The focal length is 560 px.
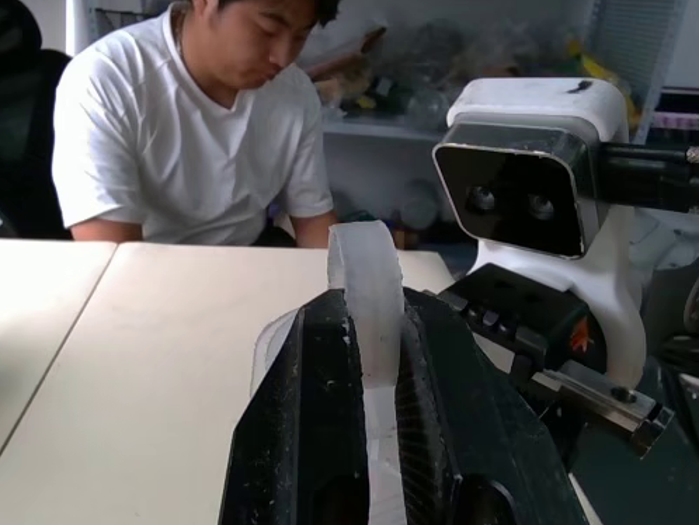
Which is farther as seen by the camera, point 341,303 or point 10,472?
point 10,472

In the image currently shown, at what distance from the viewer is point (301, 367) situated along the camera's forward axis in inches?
2.84

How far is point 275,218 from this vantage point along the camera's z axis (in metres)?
1.115

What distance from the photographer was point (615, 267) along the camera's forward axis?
0.168 m

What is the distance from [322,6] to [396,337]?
767 mm

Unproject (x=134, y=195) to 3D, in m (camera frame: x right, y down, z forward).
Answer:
(-0.323, -0.100, 0.809)

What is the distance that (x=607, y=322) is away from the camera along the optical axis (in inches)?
6.79

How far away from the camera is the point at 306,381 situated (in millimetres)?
69

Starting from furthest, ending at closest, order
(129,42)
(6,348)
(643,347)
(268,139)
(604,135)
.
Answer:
(268,139) → (129,42) → (6,348) → (643,347) → (604,135)

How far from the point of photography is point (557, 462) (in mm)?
64

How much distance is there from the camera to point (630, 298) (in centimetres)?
17.2

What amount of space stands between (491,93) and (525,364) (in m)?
0.076

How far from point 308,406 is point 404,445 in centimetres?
2.0

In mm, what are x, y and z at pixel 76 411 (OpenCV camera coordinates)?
(-194, 107, 379)

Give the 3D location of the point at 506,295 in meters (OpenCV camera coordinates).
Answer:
(0.047, 0.010, 0.169)

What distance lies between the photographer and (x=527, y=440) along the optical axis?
65 mm

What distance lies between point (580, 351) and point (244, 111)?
0.813m

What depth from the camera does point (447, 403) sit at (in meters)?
0.067

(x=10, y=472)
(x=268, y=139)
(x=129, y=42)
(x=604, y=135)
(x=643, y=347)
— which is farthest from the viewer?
(x=268, y=139)

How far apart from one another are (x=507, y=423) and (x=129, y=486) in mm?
327

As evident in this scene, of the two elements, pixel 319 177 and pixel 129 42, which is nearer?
pixel 129 42

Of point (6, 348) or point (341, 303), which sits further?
point (6, 348)

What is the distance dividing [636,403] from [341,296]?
89 mm
